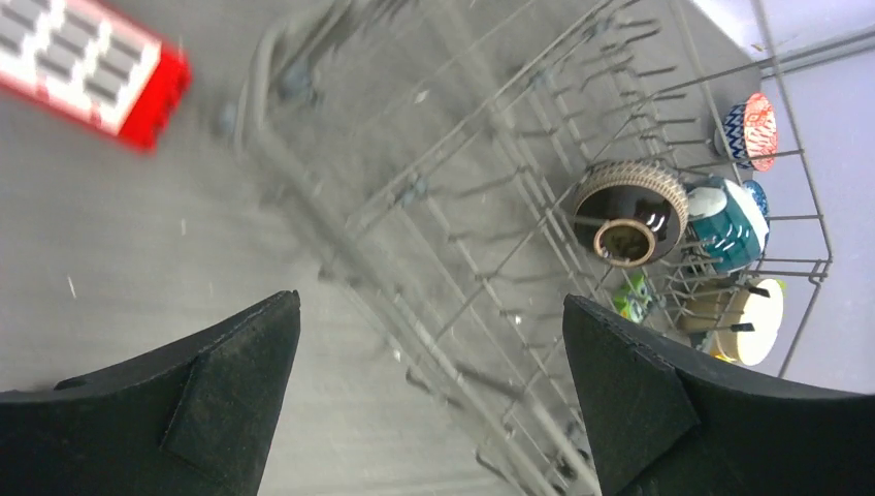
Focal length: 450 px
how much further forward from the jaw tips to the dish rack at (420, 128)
0.257 m.
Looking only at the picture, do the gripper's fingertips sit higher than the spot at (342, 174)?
No.
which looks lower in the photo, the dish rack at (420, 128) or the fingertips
The fingertips.
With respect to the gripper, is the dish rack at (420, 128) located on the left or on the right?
Left.
